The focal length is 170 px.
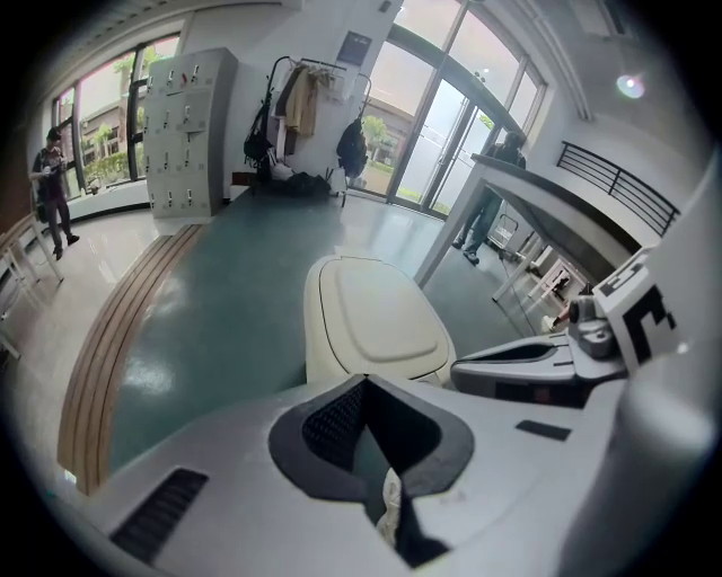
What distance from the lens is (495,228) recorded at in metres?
3.465

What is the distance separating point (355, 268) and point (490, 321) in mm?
1267

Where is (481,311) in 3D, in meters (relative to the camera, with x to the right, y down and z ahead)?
(0.896, 0.162, 1.160)

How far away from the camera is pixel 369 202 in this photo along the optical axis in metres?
2.487

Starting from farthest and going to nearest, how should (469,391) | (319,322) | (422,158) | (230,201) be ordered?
(422,158)
(230,201)
(319,322)
(469,391)

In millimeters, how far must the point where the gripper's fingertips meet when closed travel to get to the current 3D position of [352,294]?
148

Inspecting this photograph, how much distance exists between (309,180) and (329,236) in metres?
0.974

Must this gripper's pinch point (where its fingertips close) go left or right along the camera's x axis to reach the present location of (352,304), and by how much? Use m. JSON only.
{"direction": "left", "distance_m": 0.025}

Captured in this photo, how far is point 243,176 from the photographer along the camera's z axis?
163.6cm

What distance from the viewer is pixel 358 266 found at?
30.6 cm

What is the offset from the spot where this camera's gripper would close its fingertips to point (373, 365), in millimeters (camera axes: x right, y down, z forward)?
(2, 30, 70)

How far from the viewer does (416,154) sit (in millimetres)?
2299

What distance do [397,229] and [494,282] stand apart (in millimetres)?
1322

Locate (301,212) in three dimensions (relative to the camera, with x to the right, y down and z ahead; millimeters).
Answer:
(-590, -736, 1459)

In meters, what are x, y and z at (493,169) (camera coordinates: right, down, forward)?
(0.428, -0.405, 0.413)

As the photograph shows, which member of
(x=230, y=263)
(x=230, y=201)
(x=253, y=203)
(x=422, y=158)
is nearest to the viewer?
(x=230, y=263)

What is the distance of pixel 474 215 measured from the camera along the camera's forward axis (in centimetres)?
196.7

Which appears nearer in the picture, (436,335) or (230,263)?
(436,335)

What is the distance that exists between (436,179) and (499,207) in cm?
141.2

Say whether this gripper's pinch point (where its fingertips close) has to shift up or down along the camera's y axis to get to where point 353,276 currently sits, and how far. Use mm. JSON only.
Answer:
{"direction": "up", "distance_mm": 77}

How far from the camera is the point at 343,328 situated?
0.666ft

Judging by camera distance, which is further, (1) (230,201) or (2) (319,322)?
(1) (230,201)

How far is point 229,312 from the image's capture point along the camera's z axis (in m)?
0.572

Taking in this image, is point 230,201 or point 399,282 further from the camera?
point 230,201

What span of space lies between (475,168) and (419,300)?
590 mm

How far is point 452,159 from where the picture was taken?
2405 millimetres

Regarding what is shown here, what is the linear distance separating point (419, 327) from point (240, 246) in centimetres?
108.5
